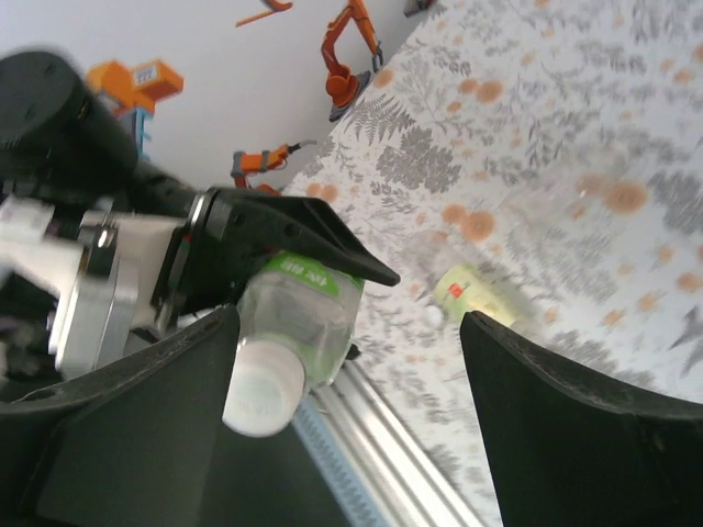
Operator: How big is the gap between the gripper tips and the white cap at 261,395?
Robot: 45 millimeters
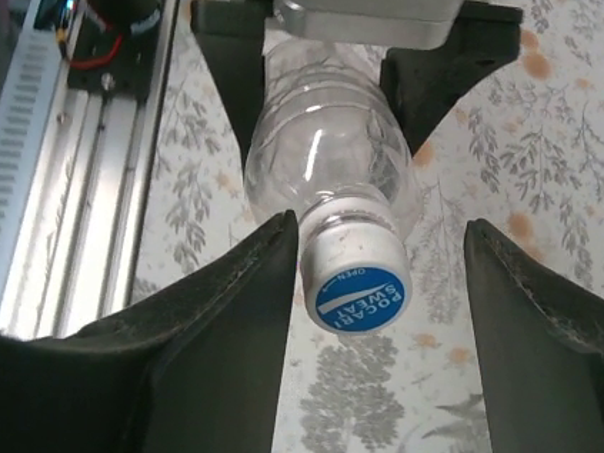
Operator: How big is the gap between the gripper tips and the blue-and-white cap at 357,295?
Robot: 18 millimeters
